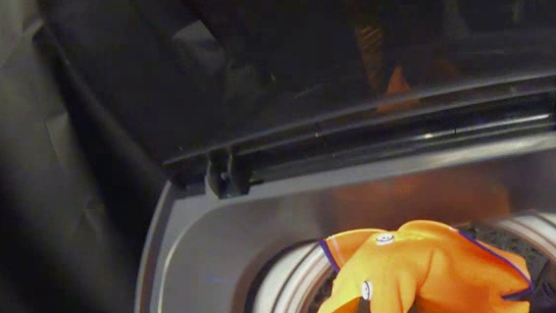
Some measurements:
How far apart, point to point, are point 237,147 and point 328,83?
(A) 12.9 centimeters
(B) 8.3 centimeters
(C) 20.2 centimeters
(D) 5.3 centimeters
(B) 8.3 centimeters
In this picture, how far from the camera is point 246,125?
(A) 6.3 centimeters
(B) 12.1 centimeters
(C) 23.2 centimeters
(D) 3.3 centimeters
(C) 23.2 centimeters
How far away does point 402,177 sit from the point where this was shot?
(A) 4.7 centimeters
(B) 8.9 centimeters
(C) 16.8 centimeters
(C) 16.8 centimeters
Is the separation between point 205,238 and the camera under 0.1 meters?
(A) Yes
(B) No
(B) No
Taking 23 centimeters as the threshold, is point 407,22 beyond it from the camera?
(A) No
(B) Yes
(A) No
